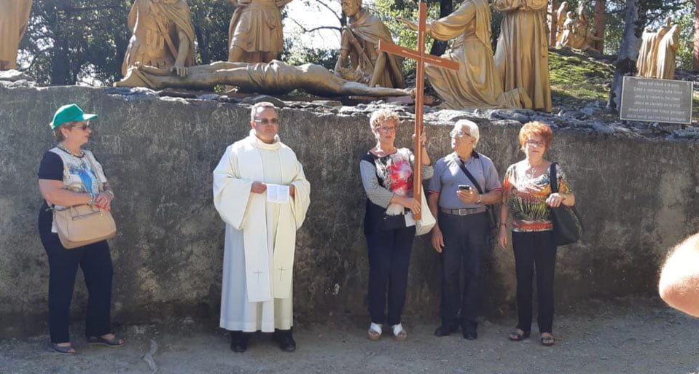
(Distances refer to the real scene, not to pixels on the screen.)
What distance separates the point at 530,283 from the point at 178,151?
279cm

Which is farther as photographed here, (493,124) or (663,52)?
(663,52)

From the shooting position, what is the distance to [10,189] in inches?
189

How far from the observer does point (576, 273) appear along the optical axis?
6.43 meters

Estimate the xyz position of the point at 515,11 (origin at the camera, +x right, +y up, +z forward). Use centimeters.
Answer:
(215, 227, 927)

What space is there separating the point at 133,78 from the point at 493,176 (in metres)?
3.66

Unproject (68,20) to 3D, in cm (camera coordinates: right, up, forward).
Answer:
(-669, 395, 1705)

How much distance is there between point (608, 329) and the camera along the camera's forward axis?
5.95m

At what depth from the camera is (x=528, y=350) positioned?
205 inches

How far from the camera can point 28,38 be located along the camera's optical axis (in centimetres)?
1785

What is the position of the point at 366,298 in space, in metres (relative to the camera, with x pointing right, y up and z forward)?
(0.13, -0.90, 5.74)

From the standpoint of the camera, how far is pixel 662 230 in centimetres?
676

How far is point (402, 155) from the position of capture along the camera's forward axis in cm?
533

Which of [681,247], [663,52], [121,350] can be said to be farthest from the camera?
[663,52]

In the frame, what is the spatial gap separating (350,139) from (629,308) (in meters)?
3.10

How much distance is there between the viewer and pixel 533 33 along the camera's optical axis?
30.3ft

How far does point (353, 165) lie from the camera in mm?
5703

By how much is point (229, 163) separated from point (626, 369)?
300 centimetres

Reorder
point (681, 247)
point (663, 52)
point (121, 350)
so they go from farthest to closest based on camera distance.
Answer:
1. point (663, 52)
2. point (121, 350)
3. point (681, 247)

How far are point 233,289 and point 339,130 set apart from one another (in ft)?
5.22

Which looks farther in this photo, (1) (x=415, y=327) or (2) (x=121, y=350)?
(1) (x=415, y=327)

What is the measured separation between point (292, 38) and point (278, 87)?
13.9m

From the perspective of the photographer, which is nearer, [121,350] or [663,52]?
[121,350]
